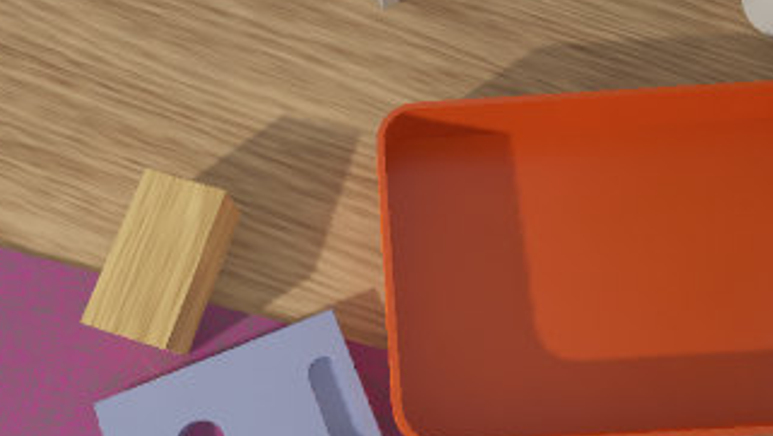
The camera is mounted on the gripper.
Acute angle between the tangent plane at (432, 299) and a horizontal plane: 0°
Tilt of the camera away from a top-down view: 20°
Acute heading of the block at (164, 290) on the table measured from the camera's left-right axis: 74°
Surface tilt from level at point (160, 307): 0°
